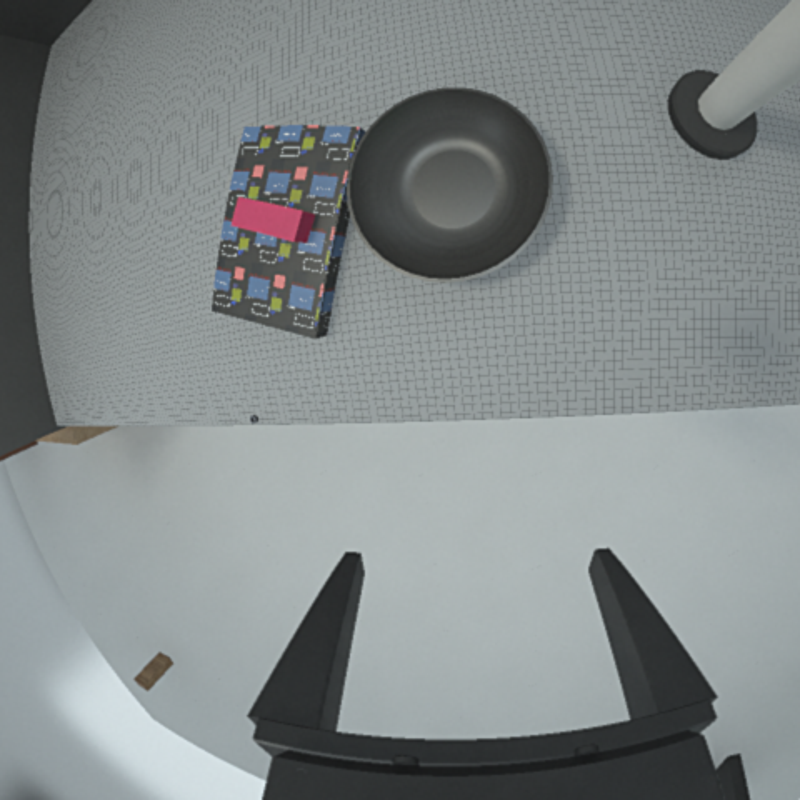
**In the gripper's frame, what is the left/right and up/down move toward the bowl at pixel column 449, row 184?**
9 mm to the left, then 131 mm up

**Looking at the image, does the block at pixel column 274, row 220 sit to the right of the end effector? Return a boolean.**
false

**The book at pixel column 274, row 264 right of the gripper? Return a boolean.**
false

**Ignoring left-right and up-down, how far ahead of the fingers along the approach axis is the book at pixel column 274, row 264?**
309 mm

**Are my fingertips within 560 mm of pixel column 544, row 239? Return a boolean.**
true

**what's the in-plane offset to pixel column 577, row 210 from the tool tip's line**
105 mm to the right, then 111 mm up

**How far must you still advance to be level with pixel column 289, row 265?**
304 mm

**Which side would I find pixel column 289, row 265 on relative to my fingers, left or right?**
left

